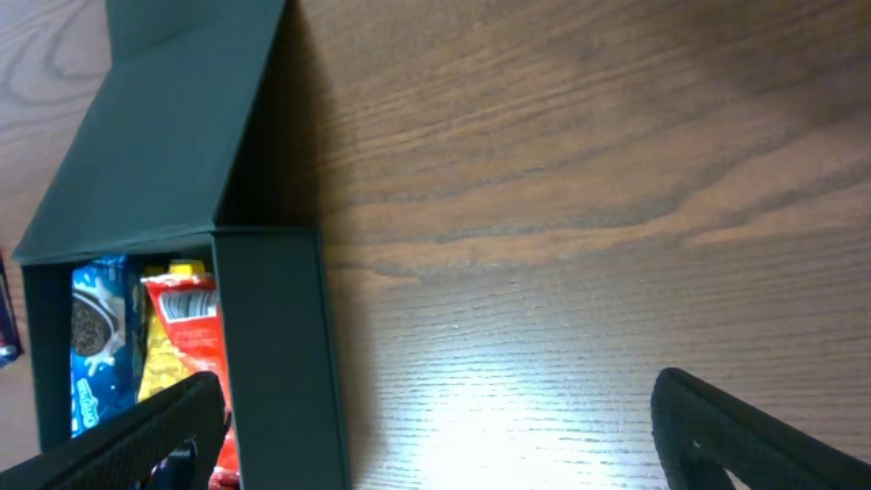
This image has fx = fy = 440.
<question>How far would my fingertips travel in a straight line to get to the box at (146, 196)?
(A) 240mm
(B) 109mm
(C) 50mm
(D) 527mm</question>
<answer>(A) 240mm</answer>
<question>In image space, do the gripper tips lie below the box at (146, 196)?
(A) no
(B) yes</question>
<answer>(B) yes</answer>
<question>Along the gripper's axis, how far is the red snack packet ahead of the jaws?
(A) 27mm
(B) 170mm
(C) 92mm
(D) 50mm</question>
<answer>(B) 170mm</answer>
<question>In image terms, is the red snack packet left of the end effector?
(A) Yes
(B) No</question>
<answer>(A) Yes</answer>
